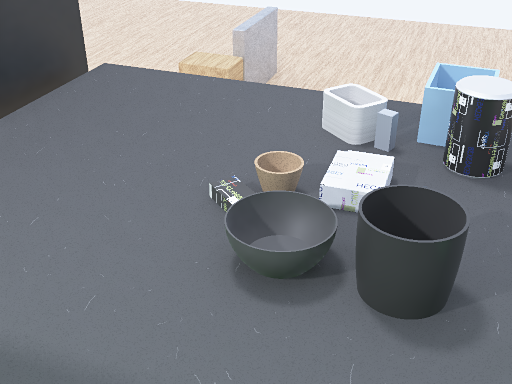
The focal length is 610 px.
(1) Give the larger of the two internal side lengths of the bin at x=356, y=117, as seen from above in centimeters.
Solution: Around 6.8 centimeters
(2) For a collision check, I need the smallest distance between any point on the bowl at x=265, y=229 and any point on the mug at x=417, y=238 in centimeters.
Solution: Around 2.1 centimeters
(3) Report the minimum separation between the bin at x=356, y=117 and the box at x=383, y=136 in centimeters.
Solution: Around 1.2 centimeters
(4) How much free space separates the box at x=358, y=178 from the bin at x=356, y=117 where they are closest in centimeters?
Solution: Around 7.7 centimeters
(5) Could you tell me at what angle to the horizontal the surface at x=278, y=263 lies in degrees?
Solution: Around 74°
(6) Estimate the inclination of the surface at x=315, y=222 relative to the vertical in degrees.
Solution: Around 25°
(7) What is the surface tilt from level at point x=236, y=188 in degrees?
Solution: Around 0°
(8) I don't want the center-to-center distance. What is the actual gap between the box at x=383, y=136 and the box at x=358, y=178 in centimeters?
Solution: Around 6.9 centimeters
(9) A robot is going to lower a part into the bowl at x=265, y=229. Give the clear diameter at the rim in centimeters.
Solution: Around 10.5 centimeters
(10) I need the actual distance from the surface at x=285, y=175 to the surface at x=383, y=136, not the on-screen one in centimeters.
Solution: Around 19.7 centimeters
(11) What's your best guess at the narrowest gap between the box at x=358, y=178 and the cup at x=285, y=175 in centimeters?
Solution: Around 2.6 centimeters
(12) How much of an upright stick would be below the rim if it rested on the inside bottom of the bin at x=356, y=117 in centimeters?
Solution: Around 4.7 centimeters
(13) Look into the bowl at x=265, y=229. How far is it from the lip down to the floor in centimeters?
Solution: Around 4.3 centimeters
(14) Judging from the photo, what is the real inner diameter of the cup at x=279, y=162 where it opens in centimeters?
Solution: Around 5.1 centimeters
